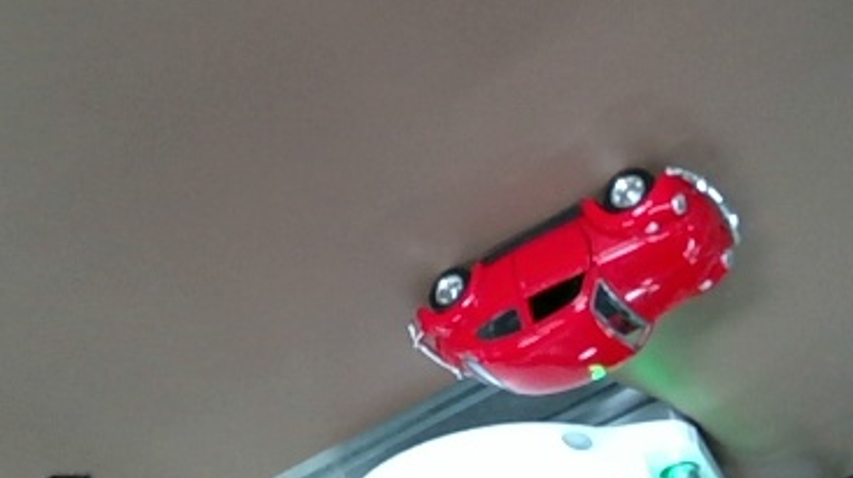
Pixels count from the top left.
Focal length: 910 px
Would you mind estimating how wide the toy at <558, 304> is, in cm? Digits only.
5.1
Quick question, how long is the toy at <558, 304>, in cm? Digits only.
10.6
